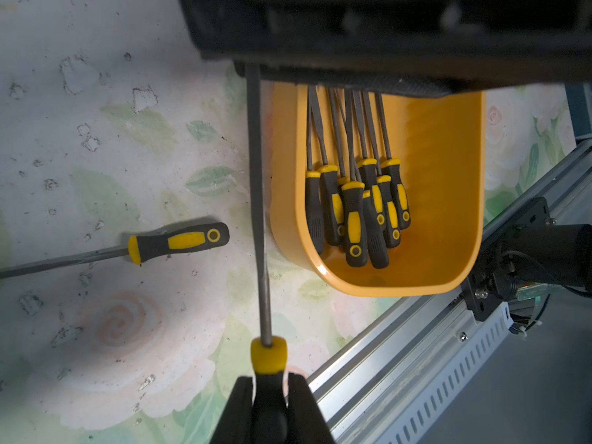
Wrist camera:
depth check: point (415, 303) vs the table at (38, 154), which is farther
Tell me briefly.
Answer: Point (415, 303), by depth.
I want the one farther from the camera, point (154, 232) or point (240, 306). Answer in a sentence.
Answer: Point (240, 306) sits farther back.
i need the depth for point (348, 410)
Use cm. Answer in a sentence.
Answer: The depth is 22.1 centimeters.
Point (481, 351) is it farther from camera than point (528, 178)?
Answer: no
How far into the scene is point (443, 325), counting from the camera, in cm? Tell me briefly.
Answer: Depth: 28.3 centimeters.
